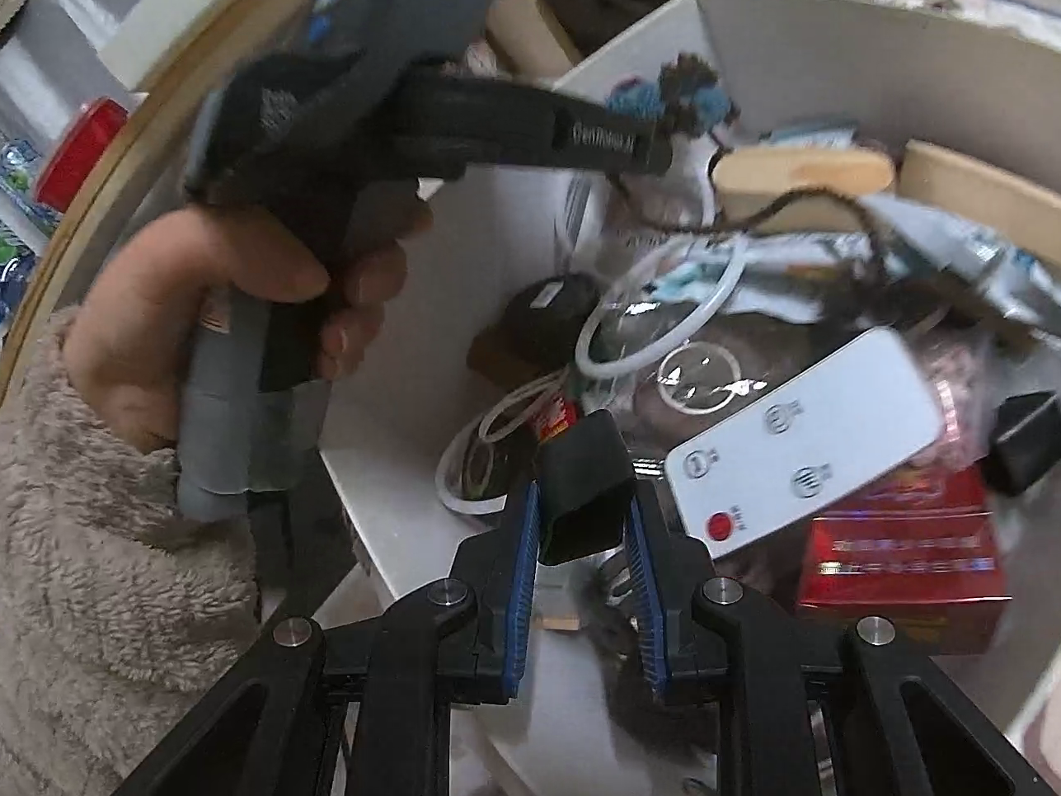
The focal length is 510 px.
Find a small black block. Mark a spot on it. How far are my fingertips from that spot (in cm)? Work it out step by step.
Where the fingertips would meet: at (586, 504), depth ≈ 12.9 cm
Small black block: at (584, 496), depth ≈ 11.3 cm
Ahead = object depth − fingertip depth = 11.3 − 12.9 = -1.6 cm
Right of the fingertips ≈ -0.1 cm
Down from the fingertips ≈ -0.7 cm
Total distance = √(ahead² + right² + down²) = √((-1.6)² + (-0.1)² + (-0.7)²) = 1.7 cm
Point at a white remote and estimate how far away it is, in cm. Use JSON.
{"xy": [809, 434], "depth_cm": 13.5}
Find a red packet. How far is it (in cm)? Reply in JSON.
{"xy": [900, 558], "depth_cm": 10.3}
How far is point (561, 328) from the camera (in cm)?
22.9
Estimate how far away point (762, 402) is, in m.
0.148
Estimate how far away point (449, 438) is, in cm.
25.8
